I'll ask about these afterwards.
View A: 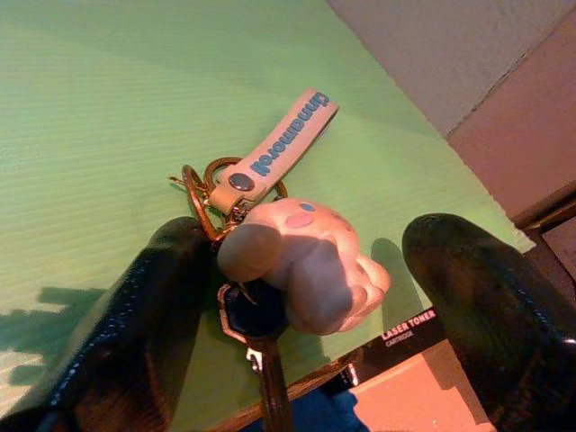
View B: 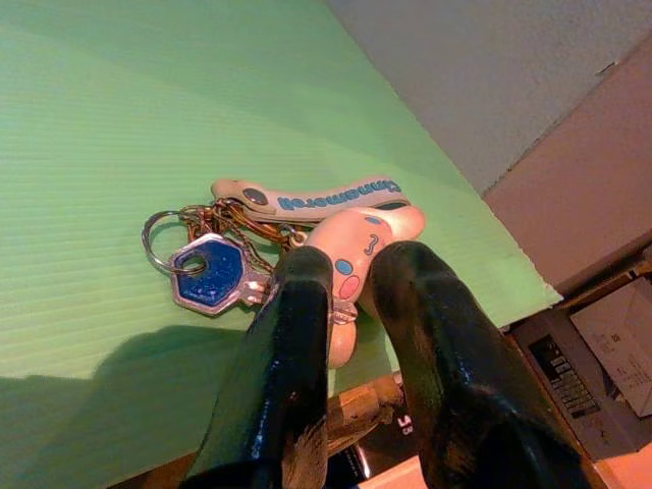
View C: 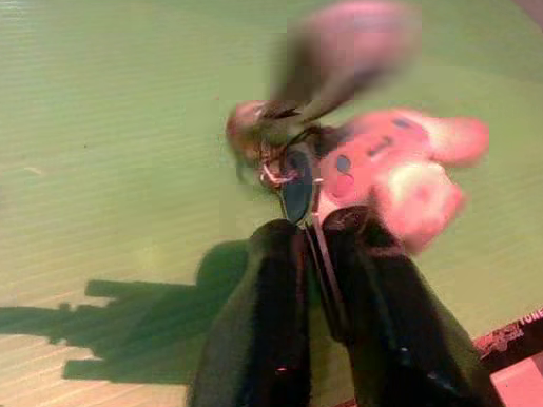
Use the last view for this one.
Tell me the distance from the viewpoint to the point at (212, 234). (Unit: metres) 0.109
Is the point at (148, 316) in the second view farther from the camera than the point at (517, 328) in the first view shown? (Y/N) Y.
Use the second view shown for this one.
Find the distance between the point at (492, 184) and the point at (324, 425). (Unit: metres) 0.166
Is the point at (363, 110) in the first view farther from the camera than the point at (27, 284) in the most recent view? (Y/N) Y.
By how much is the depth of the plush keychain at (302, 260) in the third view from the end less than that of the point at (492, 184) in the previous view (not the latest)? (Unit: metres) 0.110
